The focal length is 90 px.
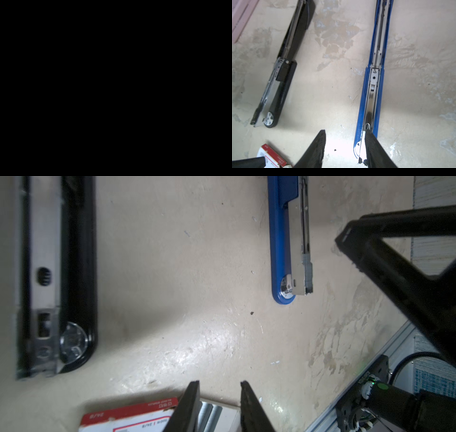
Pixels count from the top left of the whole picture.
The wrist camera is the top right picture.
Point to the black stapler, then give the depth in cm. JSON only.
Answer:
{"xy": [280, 87], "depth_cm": 21.0}

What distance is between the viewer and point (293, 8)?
23.5 cm

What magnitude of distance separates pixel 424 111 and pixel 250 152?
1.265ft

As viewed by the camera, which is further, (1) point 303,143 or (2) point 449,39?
(1) point 303,143

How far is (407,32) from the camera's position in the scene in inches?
6.36

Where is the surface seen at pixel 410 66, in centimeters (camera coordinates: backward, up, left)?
(-15.6, 2.7, -11.1)

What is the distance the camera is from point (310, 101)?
0.202 m

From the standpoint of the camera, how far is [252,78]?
0.834ft

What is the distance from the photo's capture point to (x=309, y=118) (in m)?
0.199

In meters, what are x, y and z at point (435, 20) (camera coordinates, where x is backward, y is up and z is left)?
(-0.152, 0.097, -0.150)

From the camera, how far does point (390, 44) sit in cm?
16.7

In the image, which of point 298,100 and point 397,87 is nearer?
point 397,87

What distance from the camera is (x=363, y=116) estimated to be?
15.6cm

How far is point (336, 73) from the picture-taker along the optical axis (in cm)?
19.0

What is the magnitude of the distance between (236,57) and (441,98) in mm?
491

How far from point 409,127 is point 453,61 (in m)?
0.115

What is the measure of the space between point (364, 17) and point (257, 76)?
0.954ft

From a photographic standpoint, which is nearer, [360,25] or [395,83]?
[395,83]

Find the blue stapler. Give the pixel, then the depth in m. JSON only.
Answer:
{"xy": [371, 101], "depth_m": 0.143}
